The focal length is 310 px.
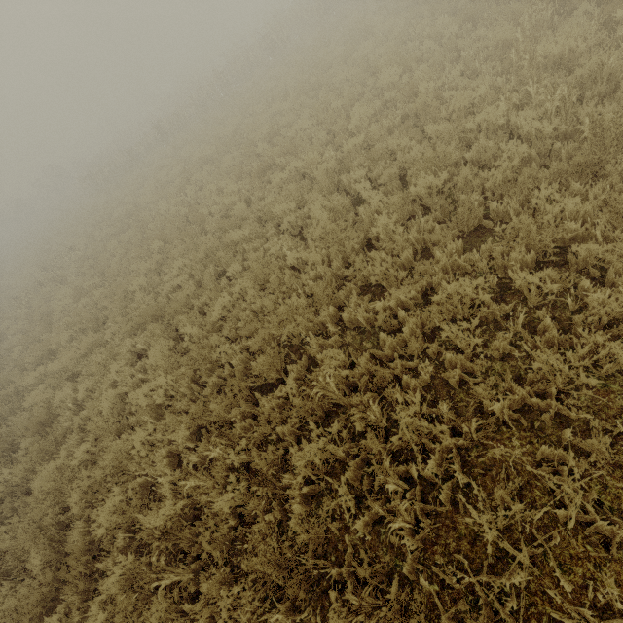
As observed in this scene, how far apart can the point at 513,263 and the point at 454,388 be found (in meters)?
1.74

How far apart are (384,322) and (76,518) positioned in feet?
21.0

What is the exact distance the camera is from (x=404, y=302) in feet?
15.2

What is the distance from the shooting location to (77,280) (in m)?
13.2

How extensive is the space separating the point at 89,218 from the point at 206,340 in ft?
68.0

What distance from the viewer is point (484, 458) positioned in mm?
3172

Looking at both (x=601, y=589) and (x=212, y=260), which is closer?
(x=601, y=589)

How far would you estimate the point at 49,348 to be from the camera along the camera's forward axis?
34.4ft

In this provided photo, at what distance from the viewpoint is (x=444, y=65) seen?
28.6 ft

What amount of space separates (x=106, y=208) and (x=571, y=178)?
2117cm

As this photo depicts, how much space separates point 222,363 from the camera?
6.04m

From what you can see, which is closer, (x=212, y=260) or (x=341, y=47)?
(x=212, y=260)

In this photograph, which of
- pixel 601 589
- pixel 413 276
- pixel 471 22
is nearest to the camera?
pixel 601 589

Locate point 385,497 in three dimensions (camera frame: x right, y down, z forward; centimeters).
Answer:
(81, 202, 338)

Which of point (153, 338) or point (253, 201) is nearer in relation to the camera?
point (153, 338)

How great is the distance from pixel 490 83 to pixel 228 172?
9080mm

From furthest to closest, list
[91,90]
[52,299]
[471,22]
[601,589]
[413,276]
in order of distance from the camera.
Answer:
[91,90], [52,299], [471,22], [413,276], [601,589]

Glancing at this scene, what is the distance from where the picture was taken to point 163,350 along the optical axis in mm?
6480

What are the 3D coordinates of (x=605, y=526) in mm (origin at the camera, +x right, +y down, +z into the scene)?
(2251, 1641, 2381)

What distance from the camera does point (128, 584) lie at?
4.02 m

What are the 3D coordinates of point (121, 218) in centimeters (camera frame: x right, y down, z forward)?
(-965, -471, 1579)
